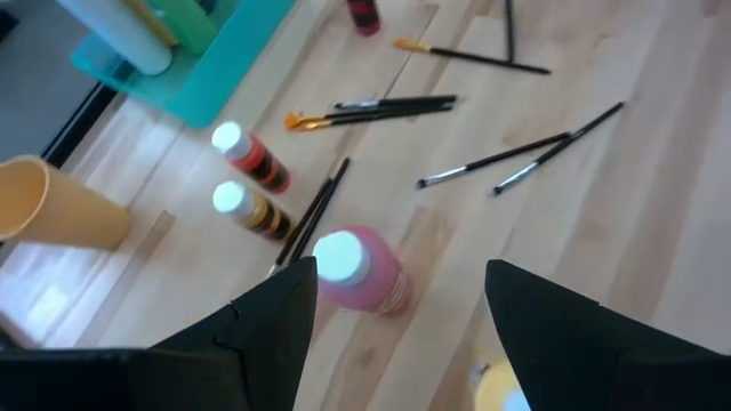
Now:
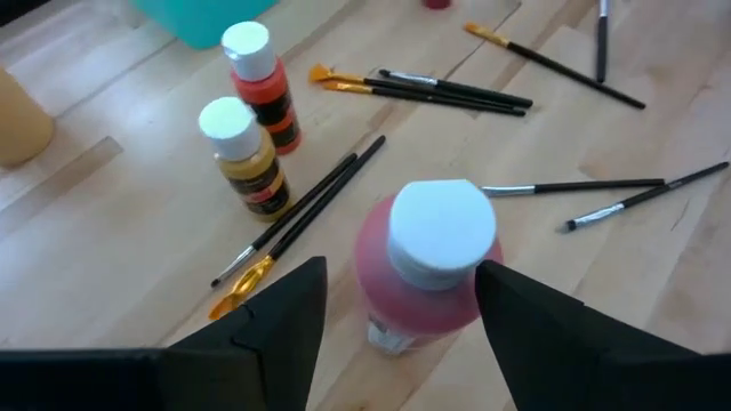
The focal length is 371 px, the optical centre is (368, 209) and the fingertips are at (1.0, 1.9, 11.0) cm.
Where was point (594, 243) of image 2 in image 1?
[519, 198]
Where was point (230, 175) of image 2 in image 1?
[244, 226]
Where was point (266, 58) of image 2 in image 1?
[243, 143]
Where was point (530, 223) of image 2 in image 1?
[467, 196]
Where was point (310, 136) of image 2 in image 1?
[296, 172]
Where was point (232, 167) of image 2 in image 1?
[243, 222]
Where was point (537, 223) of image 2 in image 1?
[472, 194]
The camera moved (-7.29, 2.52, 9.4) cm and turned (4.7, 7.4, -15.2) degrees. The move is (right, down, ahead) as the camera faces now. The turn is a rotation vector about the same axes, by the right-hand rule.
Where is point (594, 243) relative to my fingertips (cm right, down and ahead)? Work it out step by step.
Same point in image 1: (519, 198)
Lens distortion: small
With the camera's turn undone = (519, 198) rotated by (-4.7, -7.4, 15.2) degrees = (461, 260)
Parallax in x = 461 - 594 = -133 px
Pixels from centre = 461 - 368 = 93 px
Depth = (focal length · move right - pixels from centre · move ahead) / parallax = (371 · (-7.29) - 93 · 9.4) / (-133) = (-2704.59 - 874.2) / (-133) = -3578.79 / (-133) = 26.9 cm
Right of the camera ≈ 16.6 cm
Down from the camera ≈ 2.5 cm
Offset = (right, down, depth) - fingertips = (16.6, 2.5, 26.9) - (1.0, 1.9, 11.0) = (15.6, 0.6, 15.9) cm
Between the fingers? no
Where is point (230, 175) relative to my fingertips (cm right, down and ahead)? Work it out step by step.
Same point in image 1: (244, 226)
Lens distortion: small
With the camera's turn undone = (244, 226) rotated by (-4.7, -7.4, 15.2) degrees = (184, 216)
Parallax in x = 184 - 230 = -46 px
Pixels from centre = 184 - 368 = -184 px
Depth = (focal length · move right - pixels from centre · move ahead) / parallax = (371 · (-7.29) - (-184) · 9.4) / (-46) = (-2704.59 - (-1729.6)) / (-46) = -974.99 / (-46) = 21.2 cm
Right of the camera = (x - centre x) · depth / focal length = (230 - 368) · 21.2 / 371 = -7.9 cm
Down from the camera = (y - centre y) · depth / focal length = (175 - 209) · 21.2 / 371 = -1.9 cm
Offset = (right, down, depth) - fingertips = (-7.9, -1.9, 21.2) - (1.0, 1.9, 11.0) = (-8.9, -3.8, 10.2) cm
Between the fingers? no
